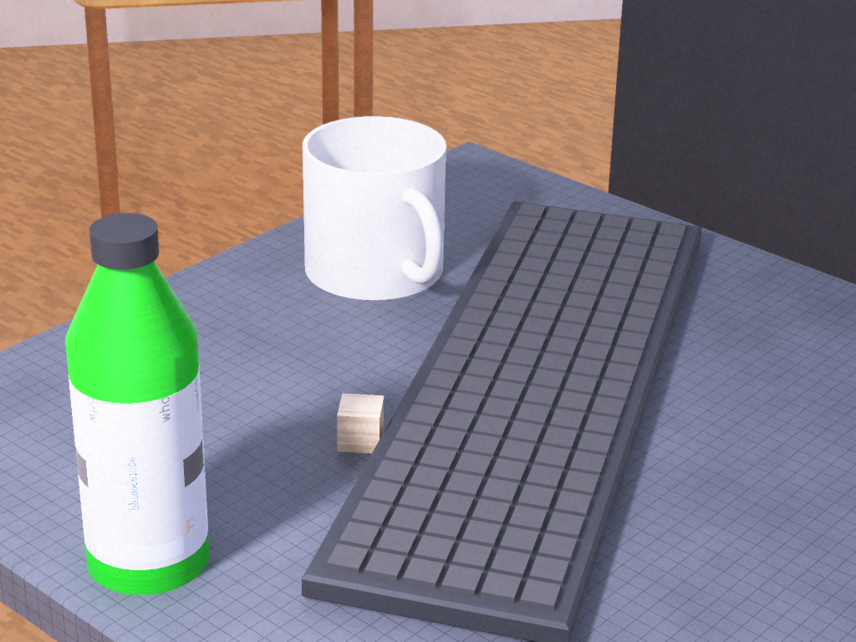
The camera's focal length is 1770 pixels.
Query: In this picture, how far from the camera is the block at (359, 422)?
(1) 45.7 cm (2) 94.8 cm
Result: (2)
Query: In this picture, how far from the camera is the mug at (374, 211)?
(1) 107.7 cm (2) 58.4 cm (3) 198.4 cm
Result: (1)
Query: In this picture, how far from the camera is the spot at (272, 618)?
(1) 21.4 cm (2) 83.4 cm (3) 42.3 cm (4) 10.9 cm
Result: (2)
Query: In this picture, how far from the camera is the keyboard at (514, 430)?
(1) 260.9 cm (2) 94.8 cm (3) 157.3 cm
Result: (2)
